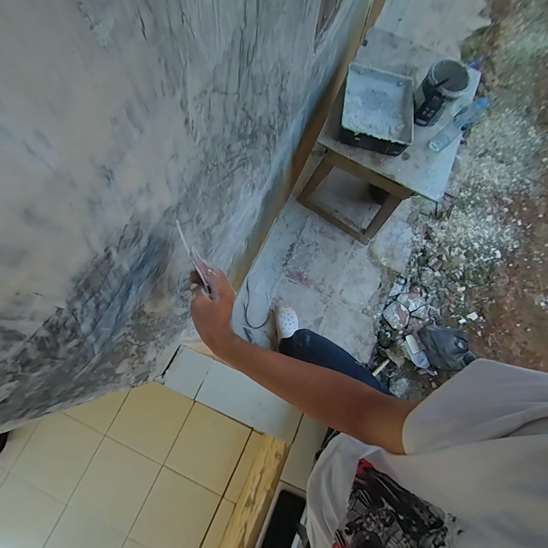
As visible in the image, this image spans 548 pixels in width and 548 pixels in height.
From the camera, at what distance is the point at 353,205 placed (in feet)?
5.323

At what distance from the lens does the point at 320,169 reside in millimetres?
1302

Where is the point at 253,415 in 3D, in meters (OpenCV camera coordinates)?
(-0.057, 0.398, 0.773)

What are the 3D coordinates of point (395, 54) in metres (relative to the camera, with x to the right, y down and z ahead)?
(0.567, -1.021, 1.278)

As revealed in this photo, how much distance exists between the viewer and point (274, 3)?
50.0 cm

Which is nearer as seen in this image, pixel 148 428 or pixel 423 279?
pixel 148 428

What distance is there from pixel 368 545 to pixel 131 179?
49.9 centimetres

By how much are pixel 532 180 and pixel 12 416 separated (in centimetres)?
288.3

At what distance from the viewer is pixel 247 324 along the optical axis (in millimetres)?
1413

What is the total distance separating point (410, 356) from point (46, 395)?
1610mm

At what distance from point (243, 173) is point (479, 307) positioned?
1715mm

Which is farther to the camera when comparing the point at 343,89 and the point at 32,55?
the point at 343,89

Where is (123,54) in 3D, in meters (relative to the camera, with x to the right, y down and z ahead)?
(-0.141, -0.206, 0.258)

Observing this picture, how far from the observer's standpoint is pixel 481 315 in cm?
167.5

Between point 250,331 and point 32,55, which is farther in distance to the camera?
point 250,331

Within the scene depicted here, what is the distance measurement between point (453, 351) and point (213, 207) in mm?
1410

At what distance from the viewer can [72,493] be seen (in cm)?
122.6

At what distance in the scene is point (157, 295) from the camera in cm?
54.5

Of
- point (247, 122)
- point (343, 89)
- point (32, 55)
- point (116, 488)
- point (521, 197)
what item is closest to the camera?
point (32, 55)

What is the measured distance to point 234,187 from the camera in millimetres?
711

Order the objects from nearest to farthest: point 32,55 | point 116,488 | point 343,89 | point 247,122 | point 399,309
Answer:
1. point 32,55
2. point 247,122
3. point 343,89
4. point 116,488
5. point 399,309

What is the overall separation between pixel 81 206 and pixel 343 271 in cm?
134.7

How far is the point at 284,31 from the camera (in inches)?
23.31
